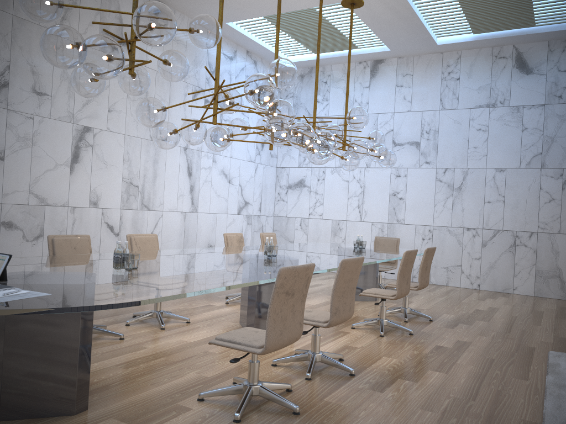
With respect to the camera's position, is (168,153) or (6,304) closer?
(6,304)

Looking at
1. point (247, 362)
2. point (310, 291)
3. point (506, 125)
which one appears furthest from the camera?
point (506, 125)

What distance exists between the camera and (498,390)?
13.1 ft

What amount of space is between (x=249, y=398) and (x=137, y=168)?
602cm

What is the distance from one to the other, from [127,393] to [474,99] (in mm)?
9197

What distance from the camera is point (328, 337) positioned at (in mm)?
5382

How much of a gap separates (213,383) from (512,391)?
7.90 ft

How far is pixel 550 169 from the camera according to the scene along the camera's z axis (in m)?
9.48

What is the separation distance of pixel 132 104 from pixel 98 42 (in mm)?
5539

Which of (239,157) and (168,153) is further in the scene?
(239,157)

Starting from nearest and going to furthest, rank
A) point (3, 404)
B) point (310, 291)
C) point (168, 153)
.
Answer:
1. point (3, 404)
2. point (310, 291)
3. point (168, 153)

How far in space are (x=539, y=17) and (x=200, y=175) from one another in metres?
7.15

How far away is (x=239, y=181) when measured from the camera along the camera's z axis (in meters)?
11.1

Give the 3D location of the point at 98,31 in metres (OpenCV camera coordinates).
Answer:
(-2.88, -2.83, 7.65)

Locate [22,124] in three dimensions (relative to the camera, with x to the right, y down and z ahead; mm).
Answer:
(-3540, -1190, 6657)

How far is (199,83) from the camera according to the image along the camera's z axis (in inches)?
385

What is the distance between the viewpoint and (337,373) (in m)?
4.17

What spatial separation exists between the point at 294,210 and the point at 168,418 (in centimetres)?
930

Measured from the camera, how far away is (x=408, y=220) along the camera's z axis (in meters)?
10.8

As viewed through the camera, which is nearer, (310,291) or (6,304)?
(6,304)

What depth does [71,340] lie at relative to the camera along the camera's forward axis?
3043mm

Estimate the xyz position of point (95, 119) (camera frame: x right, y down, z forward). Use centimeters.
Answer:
(-293, -145, 768)

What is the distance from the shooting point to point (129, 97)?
27.0 ft
